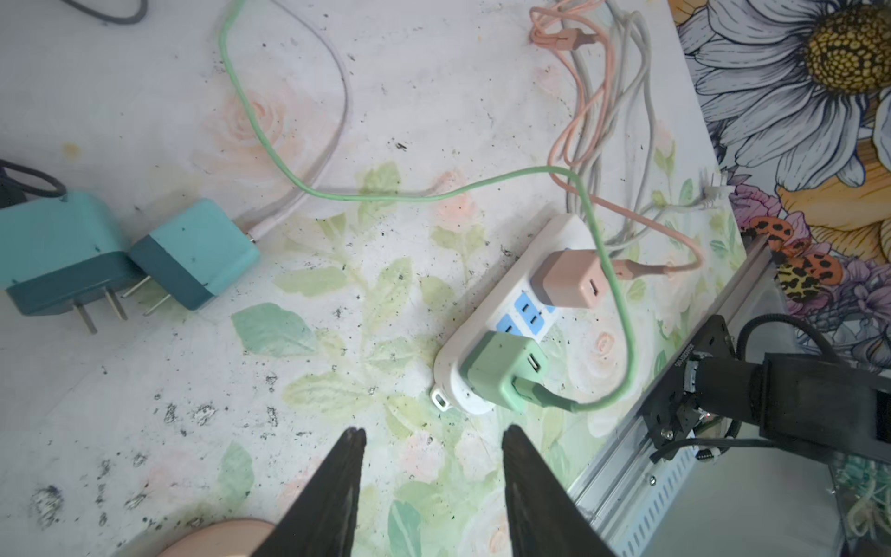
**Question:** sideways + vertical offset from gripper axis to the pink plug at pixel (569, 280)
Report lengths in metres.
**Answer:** right: 0.100 metres, then down: 0.021 metres

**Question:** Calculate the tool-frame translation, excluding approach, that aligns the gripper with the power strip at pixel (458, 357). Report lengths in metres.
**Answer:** right: 0.019 metres, then down: 0.068 metres

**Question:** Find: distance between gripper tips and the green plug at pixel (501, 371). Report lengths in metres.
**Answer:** 0.105 metres

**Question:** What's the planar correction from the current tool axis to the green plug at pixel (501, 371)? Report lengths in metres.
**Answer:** right: 0.043 metres, then down: 0.050 metres

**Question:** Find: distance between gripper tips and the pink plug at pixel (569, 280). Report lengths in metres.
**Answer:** 0.170 metres

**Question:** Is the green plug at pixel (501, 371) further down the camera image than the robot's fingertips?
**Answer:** no

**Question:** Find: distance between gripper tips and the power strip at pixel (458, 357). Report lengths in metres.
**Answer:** 0.134 metres

